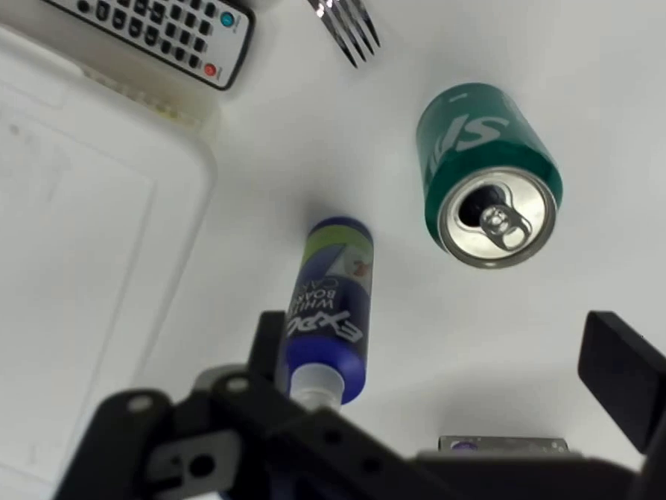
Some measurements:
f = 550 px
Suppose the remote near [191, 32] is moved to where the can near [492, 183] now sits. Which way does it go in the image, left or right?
right
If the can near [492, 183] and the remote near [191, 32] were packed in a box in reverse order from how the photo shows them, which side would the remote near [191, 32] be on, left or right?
right
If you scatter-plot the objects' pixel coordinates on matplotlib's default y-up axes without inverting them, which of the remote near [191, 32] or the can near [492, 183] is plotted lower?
the remote
